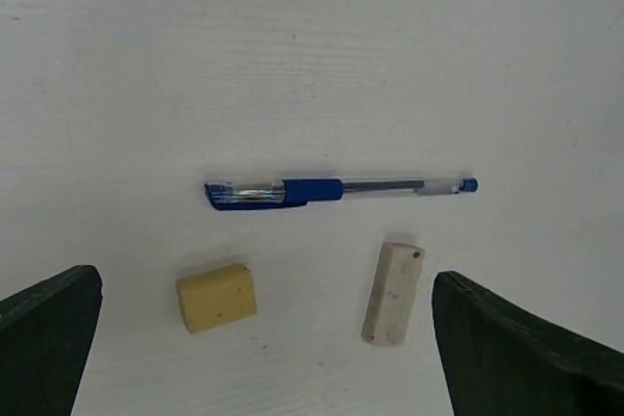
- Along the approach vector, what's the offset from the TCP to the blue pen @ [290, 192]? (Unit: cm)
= 8.3
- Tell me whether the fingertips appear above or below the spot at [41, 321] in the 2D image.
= above
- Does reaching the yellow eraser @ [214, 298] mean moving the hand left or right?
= left
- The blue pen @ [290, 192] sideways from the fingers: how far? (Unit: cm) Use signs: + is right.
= 0.8
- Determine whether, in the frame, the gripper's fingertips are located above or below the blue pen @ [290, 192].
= below
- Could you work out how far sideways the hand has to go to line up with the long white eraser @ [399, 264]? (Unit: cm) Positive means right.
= 6.3
